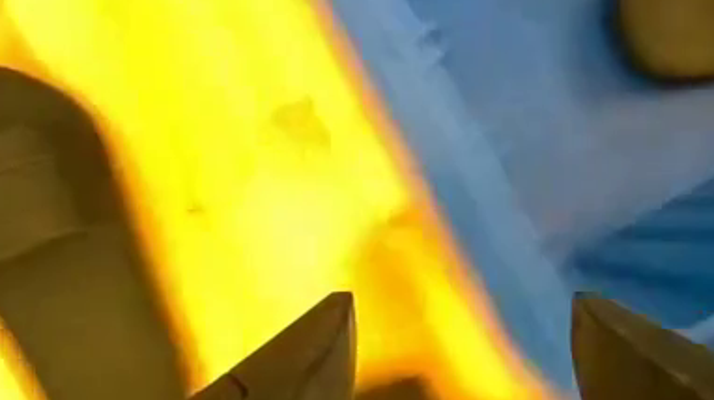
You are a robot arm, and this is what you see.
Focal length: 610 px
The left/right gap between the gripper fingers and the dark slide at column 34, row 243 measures 199 mm left.
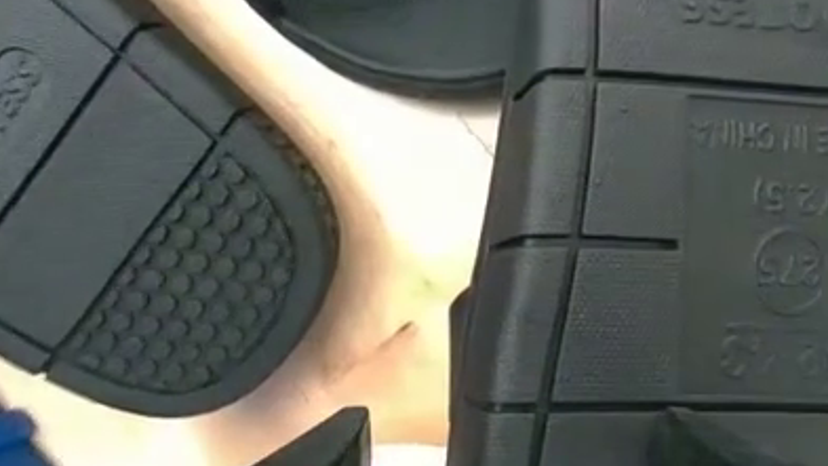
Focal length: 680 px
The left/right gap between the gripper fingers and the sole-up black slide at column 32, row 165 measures 102 mm left.
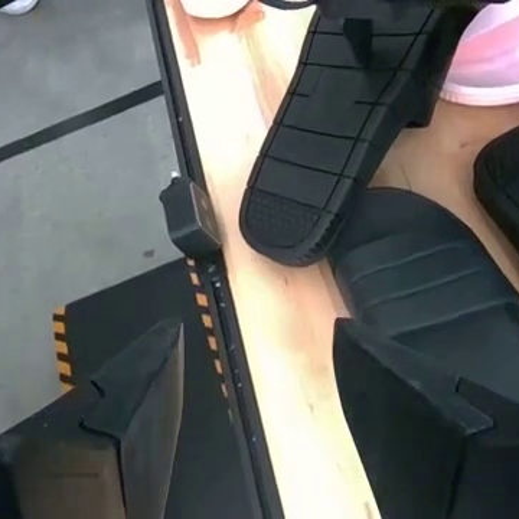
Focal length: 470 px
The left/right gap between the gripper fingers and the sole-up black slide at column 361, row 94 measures 77 mm right.
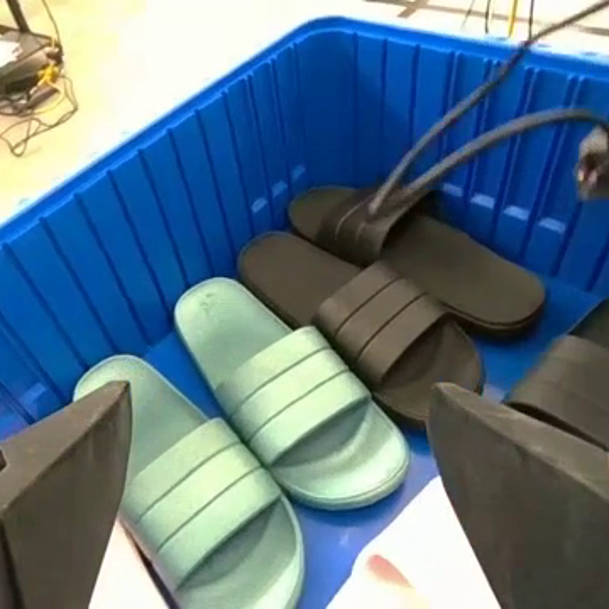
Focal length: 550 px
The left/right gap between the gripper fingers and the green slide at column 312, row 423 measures 47 mm right.
